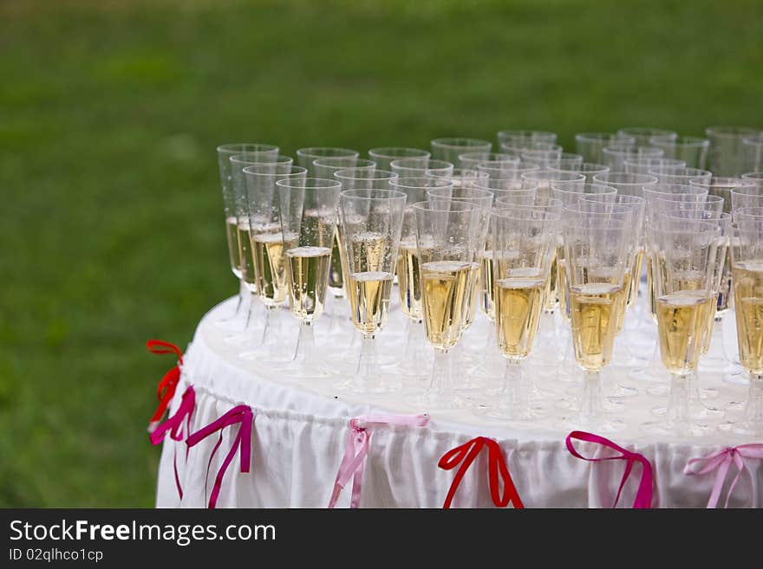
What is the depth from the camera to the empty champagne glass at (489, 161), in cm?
307.6
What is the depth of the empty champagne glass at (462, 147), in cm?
325.0
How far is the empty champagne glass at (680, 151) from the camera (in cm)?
347.9
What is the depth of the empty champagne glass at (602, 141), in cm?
347.8
